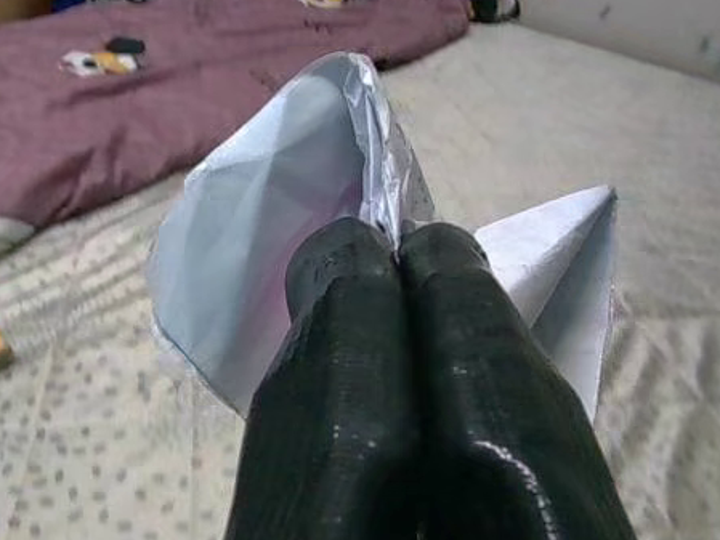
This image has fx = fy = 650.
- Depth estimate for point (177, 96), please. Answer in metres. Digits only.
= 0.75
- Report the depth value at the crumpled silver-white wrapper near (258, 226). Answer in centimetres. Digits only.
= 11
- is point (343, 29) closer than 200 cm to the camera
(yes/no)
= yes
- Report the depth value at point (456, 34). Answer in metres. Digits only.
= 1.12
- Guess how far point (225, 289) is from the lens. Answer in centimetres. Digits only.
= 11
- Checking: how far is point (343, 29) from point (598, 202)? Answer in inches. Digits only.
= 38
